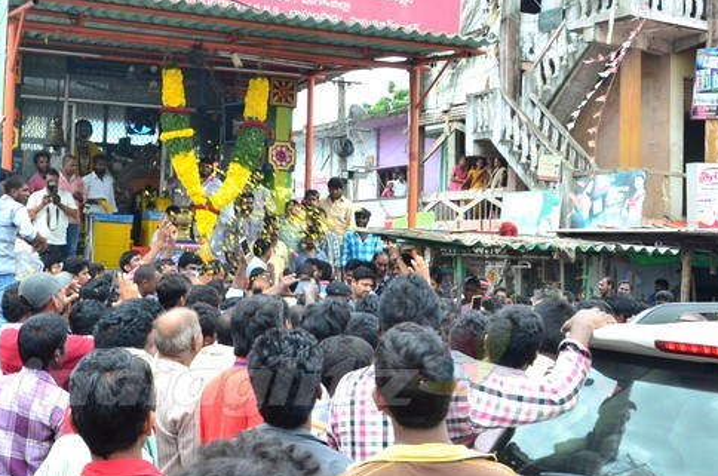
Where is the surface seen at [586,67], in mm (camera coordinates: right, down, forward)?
(4712, -3553, 19306)

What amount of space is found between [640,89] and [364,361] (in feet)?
55.4

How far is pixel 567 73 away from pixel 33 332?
55.7ft

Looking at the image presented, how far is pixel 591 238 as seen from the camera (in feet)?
54.1

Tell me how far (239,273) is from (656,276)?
980 centimetres

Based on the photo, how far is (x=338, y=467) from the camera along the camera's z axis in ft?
8.83

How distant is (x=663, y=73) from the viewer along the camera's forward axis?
19.3m

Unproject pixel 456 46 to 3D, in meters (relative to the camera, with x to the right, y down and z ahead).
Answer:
(1.25, -2.47, 11.83)

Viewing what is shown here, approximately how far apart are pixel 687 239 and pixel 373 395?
13.5m

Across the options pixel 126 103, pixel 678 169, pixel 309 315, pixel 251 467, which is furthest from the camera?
pixel 678 169

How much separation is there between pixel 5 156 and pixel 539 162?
11.6 m

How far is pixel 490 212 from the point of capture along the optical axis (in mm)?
19890

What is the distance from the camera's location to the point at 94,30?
10.7 meters

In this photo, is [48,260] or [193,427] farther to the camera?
[48,260]

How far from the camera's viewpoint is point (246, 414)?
11.3 feet

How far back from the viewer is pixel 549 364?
3.98 m

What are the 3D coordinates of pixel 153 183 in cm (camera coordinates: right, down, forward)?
(-326, -87, 1430)

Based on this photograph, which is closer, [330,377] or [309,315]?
[330,377]

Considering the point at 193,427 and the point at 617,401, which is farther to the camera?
the point at 193,427

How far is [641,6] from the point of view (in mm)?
17531

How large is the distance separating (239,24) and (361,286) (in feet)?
14.0

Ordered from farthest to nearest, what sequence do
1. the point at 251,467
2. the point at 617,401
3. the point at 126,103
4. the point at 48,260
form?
1. the point at 126,103
2. the point at 48,260
3. the point at 617,401
4. the point at 251,467

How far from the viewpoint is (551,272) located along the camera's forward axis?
60.4 ft
